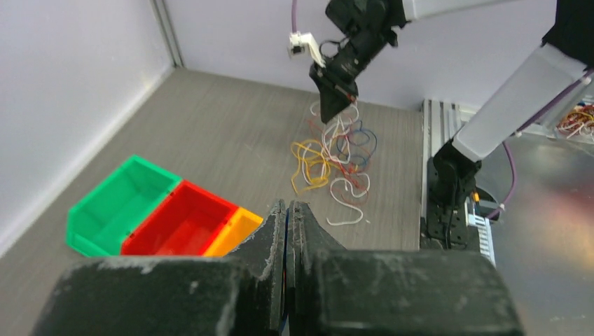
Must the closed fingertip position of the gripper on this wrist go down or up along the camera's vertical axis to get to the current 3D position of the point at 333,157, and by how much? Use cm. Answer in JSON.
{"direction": "up", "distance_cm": 4.4}

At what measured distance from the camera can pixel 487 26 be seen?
2.097ft

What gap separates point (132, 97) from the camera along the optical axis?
0.791 metres

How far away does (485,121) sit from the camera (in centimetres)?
44.0

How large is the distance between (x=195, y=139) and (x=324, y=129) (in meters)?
0.305

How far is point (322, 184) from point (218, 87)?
423mm

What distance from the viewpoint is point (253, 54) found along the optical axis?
2.723 ft

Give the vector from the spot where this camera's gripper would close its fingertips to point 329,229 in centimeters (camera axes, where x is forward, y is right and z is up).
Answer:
(41.7, 6.4, -9.6)

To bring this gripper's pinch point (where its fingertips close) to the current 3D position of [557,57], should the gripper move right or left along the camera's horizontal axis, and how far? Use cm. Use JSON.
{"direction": "right", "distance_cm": 29.5}

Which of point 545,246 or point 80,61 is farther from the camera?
point 80,61

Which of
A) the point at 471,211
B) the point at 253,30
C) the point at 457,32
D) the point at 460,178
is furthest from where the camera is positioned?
the point at 253,30

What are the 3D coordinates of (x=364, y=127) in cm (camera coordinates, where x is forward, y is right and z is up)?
(74.3, 16.6, 10.3)

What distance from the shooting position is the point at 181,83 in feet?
2.749

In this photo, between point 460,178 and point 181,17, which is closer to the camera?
point 460,178

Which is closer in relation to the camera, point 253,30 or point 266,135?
point 266,135

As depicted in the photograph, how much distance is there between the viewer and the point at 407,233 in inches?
22.21

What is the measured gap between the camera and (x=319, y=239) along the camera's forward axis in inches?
3.66

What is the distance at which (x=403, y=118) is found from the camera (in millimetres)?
762

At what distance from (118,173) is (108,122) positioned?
0.263 metres

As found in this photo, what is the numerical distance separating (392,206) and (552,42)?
0.358m

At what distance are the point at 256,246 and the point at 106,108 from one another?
789 millimetres

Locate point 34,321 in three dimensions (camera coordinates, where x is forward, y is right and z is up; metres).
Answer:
(0.460, -0.402, -0.234)

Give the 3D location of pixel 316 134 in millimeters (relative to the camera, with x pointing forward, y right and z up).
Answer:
(722, 46, 81)

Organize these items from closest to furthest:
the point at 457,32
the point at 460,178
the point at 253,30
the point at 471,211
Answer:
the point at 460,178 → the point at 471,211 → the point at 457,32 → the point at 253,30

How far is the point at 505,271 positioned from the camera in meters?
0.518

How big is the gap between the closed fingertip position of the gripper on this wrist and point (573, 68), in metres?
0.381

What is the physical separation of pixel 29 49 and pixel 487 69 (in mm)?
938
